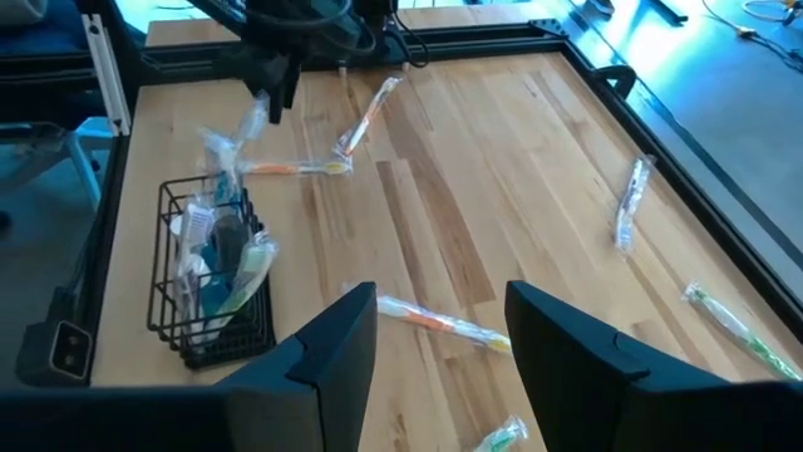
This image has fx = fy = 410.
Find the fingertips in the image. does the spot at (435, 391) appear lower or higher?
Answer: lower
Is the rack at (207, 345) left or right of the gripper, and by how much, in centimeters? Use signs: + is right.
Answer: -19.9
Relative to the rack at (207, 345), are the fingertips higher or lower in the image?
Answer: higher
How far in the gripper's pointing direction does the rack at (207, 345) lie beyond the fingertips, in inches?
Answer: 8.4
